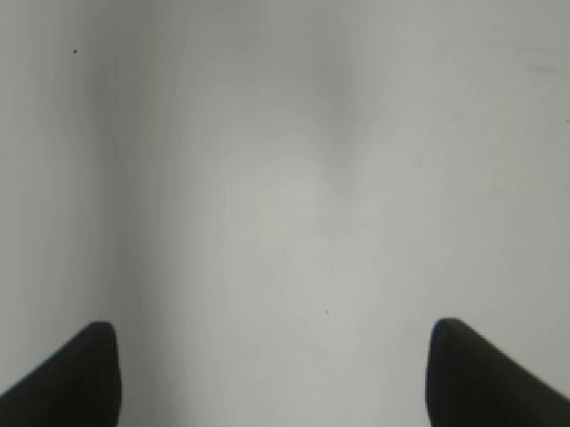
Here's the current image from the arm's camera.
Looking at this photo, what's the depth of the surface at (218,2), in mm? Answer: 246 millimetres or so.
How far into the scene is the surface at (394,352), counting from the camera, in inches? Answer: It's 11.6 inches away.
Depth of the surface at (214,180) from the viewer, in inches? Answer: It's about 10.6 inches away.
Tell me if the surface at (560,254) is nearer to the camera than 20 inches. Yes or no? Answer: Yes.
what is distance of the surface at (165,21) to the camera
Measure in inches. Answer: Looks like 9.8 inches.
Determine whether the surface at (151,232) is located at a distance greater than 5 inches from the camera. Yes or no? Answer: Yes.
